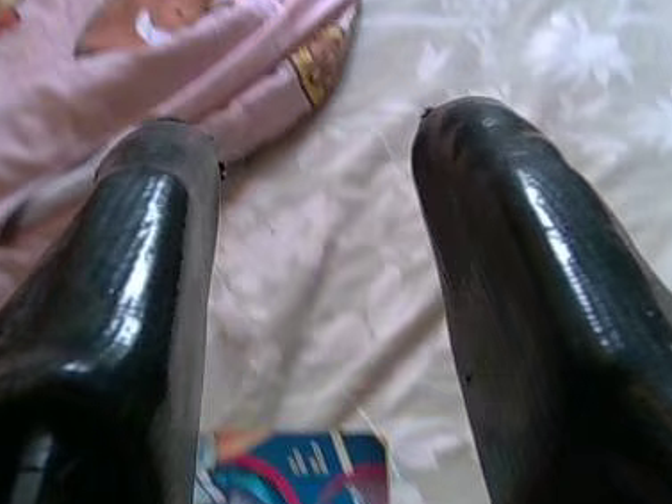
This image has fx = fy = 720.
<question>I want to know how far the spot at pixel [384, 499] is from the camera. Use cm. Number only.</question>
<answer>35</answer>
<question>I want to know how far the spot at pixel [213, 424] is from the camera. Use cm. Number only.</question>
<answer>39</answer>
<question>I want to know how far the spot at pixel [191, 385] is from the camera. Use cm. Number only.</question>
<answer>7</answer>
<question>I want to know how far the spot at pixel [316, 203] is from the camera. Use cm. Number only.</question>
<answer>48</answer>
